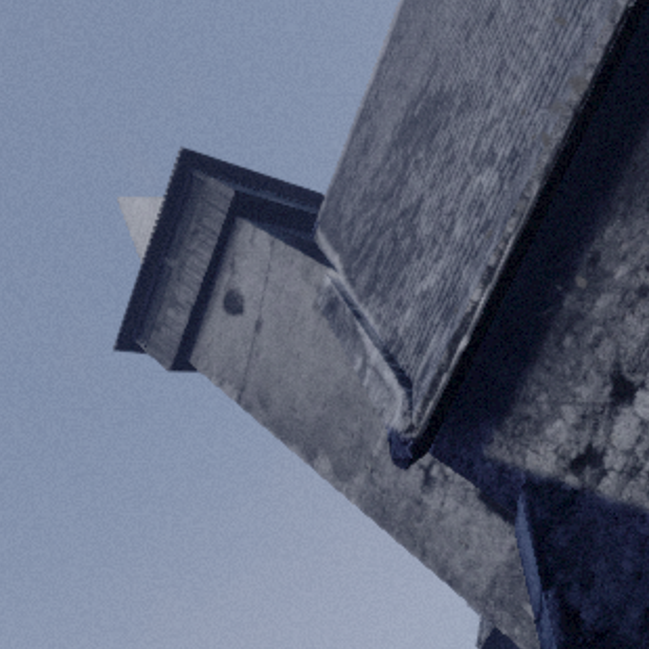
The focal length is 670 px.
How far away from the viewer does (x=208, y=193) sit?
12785 millimetres

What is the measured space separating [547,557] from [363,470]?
4.94m

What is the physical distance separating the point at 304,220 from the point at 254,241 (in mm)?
2071

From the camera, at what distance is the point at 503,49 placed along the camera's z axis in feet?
25.2

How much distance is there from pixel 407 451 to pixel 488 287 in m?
1.65

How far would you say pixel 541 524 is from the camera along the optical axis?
227 inches

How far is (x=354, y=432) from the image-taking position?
10478mm

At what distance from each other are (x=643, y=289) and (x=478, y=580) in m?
5.02

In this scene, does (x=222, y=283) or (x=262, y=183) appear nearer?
(x=222, y=283)

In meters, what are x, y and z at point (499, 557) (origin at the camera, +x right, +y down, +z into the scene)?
(2.25, 3.03, 8.89)

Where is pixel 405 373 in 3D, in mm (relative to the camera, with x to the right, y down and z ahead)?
(872, 540, 7489)

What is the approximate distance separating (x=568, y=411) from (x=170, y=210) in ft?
31.0

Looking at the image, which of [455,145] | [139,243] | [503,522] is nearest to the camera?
[455,145]

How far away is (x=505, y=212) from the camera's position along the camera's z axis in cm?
610

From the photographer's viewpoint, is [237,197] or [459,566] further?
[237,197]

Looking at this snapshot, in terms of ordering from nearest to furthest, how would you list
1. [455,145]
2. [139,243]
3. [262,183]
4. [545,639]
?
[545,639] < [455,145] < [262,183] < [139,243]

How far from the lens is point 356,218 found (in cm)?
1094

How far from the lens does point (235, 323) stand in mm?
12353

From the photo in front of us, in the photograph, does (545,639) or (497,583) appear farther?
(497,583)

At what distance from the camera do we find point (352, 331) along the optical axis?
29.4 ft

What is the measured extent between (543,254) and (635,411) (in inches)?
61.4

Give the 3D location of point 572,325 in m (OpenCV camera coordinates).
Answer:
(2.15, 0.01, 6.05)

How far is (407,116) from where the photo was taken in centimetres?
1014
